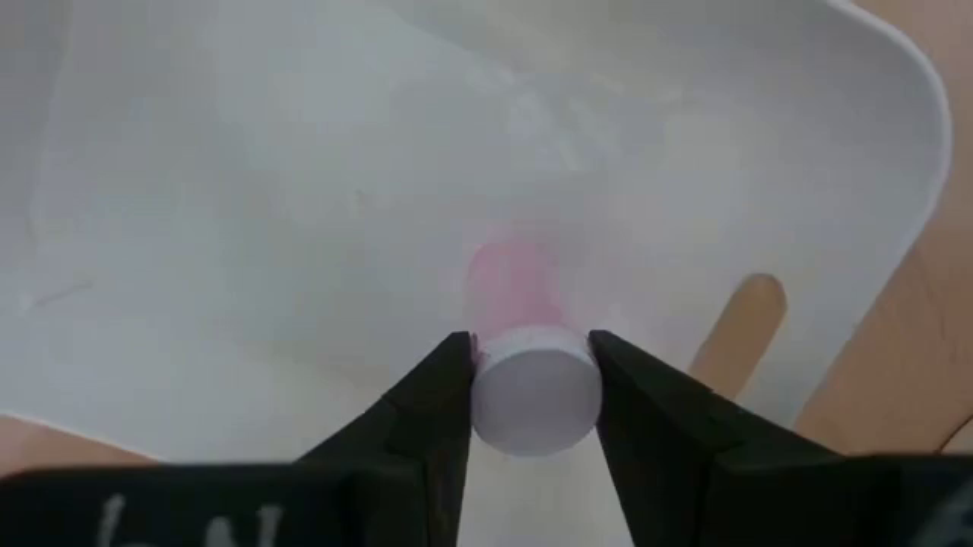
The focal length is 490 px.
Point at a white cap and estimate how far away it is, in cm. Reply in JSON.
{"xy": [538, 377], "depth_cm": 9.2}
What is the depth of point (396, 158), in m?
0.148
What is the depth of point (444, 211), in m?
0.153
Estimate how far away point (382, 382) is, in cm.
16.6
